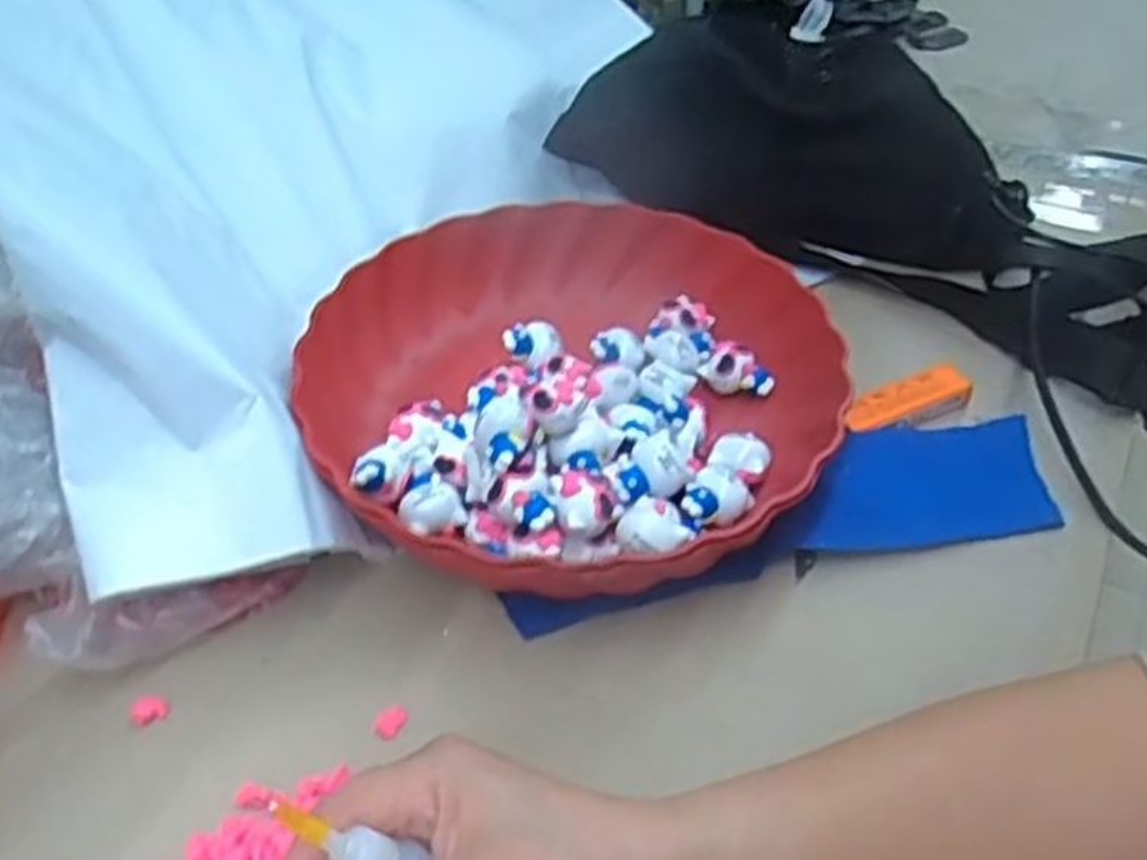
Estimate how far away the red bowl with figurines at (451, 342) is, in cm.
49.6
